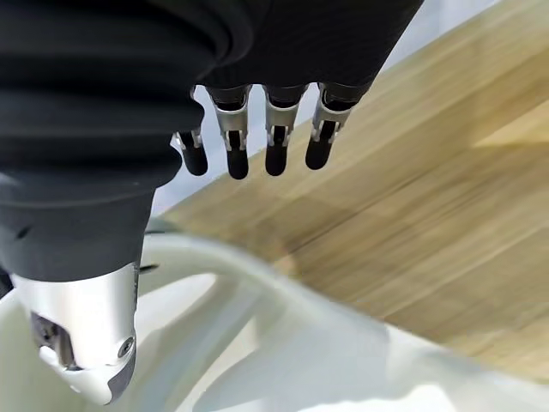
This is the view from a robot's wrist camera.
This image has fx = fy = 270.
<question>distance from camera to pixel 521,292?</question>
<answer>21 cm</answer>
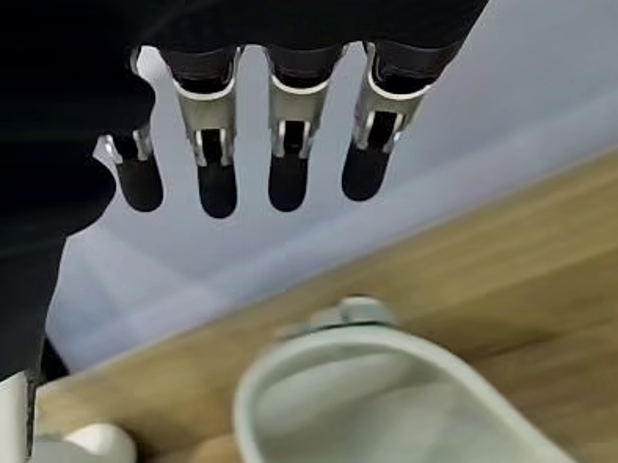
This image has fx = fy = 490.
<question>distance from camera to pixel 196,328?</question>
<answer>32 cm</answer>
